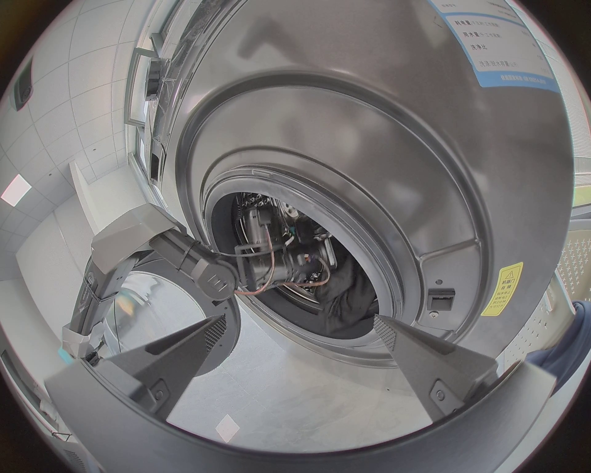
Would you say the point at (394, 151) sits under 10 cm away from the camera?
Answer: yep
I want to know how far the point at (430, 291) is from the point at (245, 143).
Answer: About 190 mm.
